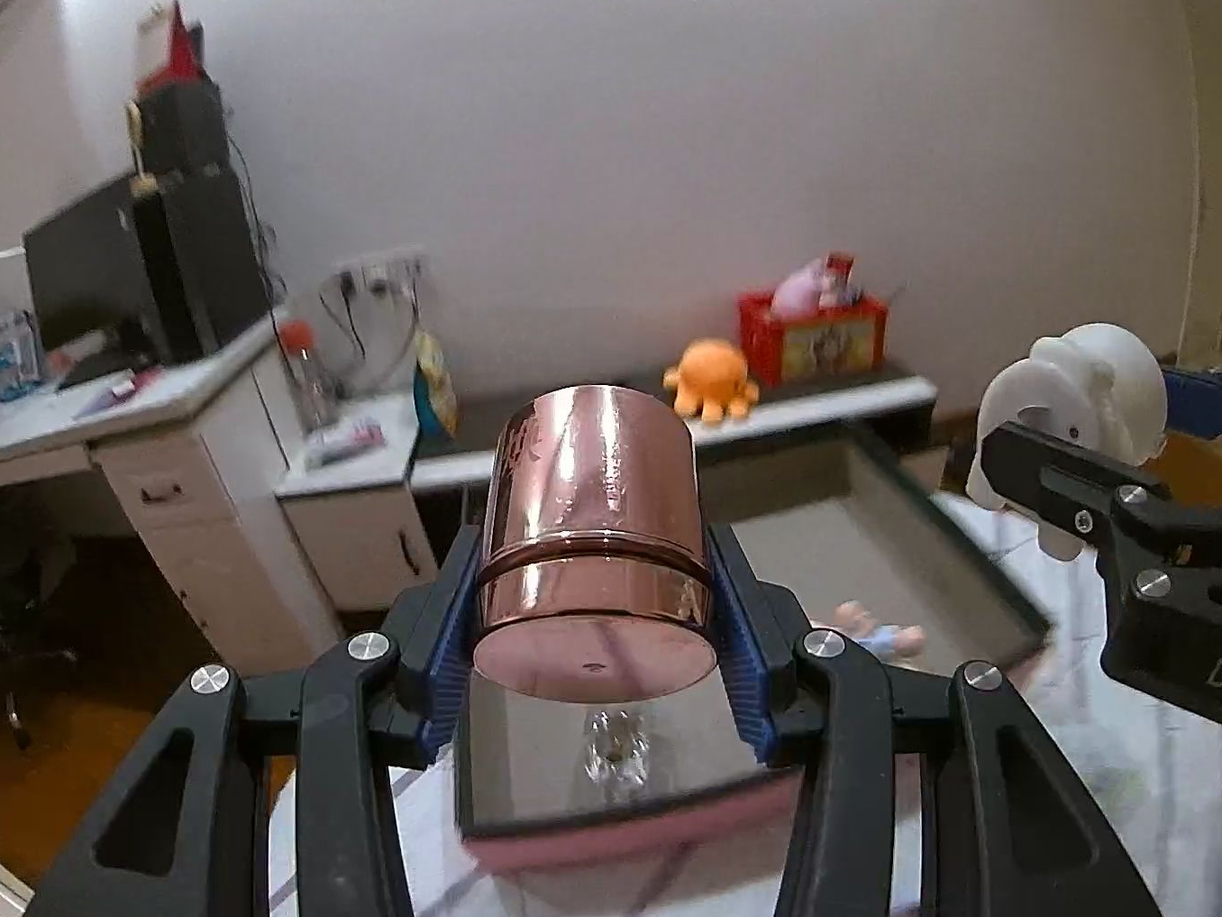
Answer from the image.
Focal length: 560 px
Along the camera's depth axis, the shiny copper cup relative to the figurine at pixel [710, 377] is closer.
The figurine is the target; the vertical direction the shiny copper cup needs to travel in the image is up.
